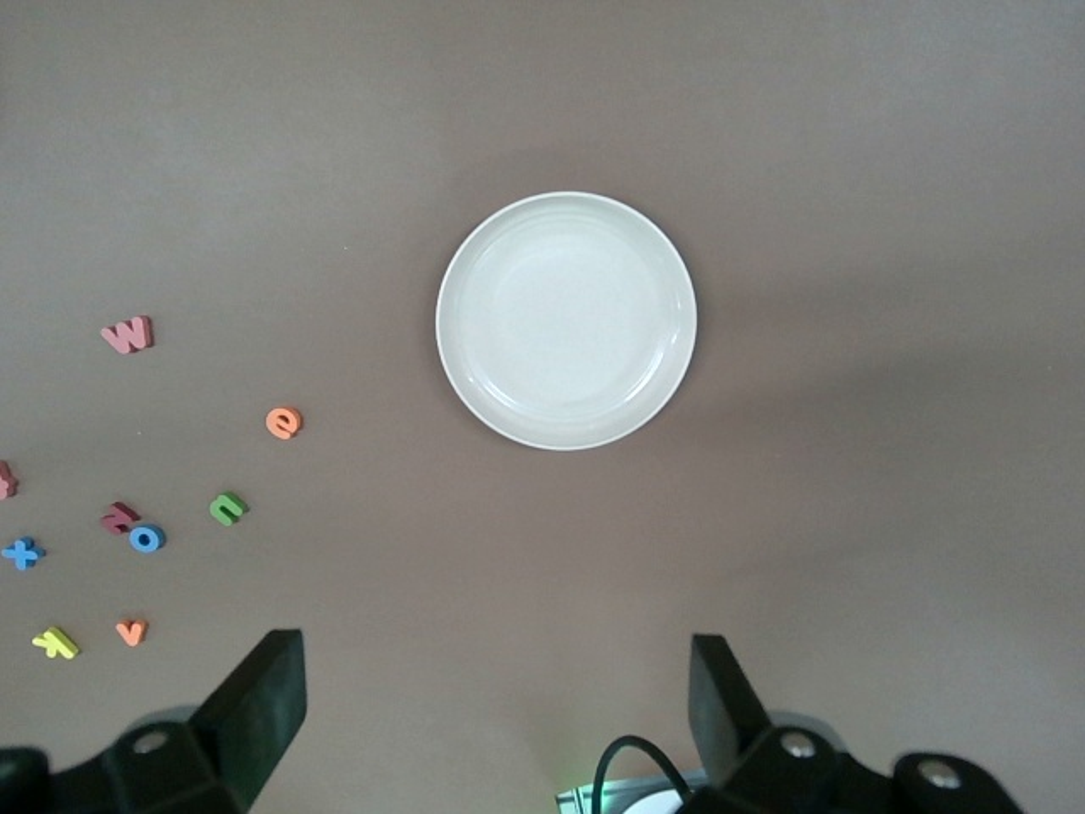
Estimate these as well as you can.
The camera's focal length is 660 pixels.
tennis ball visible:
NO
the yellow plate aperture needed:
No yellow plate visible
beige plate position in the image:
(565, 321)
